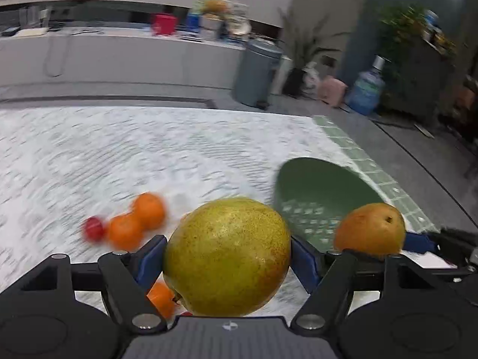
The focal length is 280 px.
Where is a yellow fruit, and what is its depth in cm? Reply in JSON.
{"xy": [227, 259], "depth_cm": 11.3}
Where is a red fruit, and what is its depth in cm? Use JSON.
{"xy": [93, 230], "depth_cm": 29.3}
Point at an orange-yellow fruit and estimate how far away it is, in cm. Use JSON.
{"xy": [148, 206], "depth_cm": 32.8}
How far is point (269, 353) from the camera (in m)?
0.050
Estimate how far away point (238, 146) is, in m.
0.558
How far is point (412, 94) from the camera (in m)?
2.628
